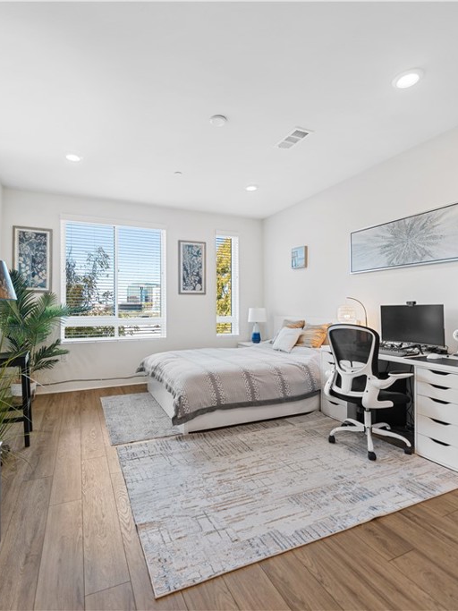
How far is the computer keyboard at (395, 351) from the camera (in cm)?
289.4
